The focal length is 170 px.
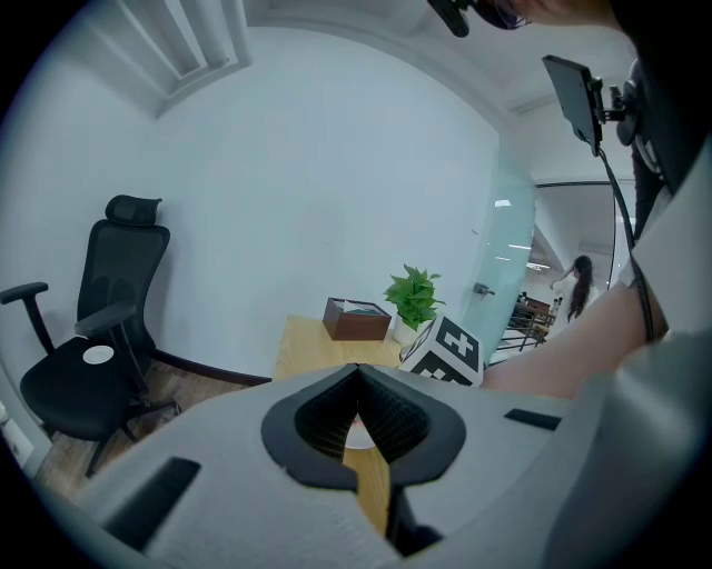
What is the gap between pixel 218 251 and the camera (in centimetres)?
72.8

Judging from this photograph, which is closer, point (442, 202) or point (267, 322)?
point (267, 322)

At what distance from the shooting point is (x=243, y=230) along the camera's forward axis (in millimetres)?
739

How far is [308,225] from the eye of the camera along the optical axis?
2.677ft

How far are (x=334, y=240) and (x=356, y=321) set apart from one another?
50.4 cm

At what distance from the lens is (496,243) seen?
112.3 cm

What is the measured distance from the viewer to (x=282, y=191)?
742mm

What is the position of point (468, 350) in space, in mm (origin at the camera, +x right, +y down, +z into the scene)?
(113, 68, 142)

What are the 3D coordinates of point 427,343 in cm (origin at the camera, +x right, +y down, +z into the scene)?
(6.5, 5.5, 13.8)

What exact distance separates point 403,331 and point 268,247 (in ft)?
2.440

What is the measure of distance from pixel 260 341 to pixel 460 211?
61.51 inches

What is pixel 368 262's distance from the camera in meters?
0.943

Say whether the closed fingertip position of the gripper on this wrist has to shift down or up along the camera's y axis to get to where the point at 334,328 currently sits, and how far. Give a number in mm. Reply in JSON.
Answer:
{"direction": "down", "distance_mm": 87}

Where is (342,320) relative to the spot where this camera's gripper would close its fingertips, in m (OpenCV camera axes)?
(-0.046, 0.061, 0.385)

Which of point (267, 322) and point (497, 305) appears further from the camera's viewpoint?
point (497, 305)

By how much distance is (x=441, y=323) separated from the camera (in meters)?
0.165

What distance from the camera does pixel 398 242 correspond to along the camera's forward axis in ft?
3.155

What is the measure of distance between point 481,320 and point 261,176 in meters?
1.849

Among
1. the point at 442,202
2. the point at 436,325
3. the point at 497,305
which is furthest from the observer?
the point at 497,305

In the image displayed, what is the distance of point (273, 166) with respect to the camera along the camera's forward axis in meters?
0.696

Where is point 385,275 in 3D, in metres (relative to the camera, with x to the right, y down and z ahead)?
(0.182, -0.046, 0.988)

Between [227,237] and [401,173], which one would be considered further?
[401,173]

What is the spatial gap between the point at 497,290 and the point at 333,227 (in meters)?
1.459

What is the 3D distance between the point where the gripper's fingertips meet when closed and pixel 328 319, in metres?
0.461

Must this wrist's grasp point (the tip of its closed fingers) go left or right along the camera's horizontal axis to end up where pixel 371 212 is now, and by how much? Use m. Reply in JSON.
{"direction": "right", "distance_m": 0.080}

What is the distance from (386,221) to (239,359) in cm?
124.0

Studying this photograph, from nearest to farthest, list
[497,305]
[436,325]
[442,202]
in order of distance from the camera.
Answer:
1. [436,325]
2. [442,202]
3. [497,305]
